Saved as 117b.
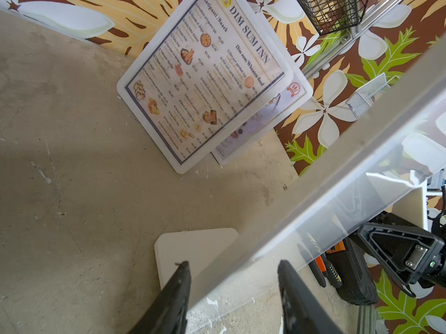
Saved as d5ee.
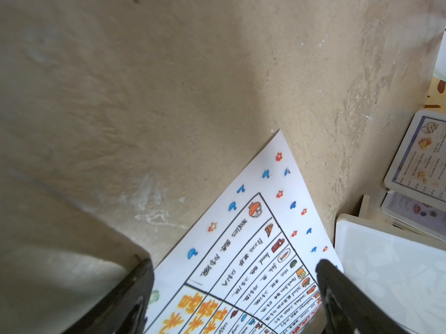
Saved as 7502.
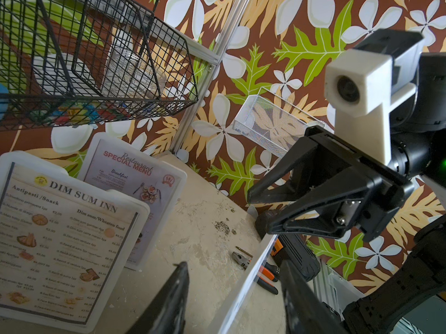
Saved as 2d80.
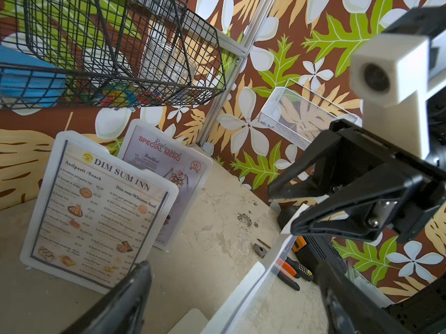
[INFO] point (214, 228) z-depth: 54 cm
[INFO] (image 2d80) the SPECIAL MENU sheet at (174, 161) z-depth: 37 cm
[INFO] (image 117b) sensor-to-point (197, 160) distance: 30 cm
